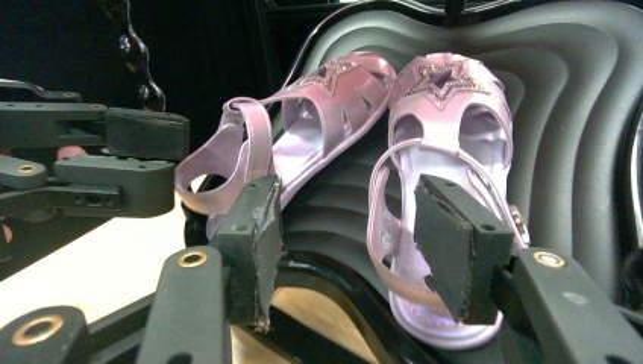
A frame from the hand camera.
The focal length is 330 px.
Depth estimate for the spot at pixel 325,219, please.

8.7 inches.

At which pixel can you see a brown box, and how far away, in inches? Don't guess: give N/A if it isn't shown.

N/A

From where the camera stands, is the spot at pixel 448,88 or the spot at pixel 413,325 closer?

The spot at pixel 413,325.

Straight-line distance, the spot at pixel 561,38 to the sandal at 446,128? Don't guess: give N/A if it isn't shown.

5.5 inches.

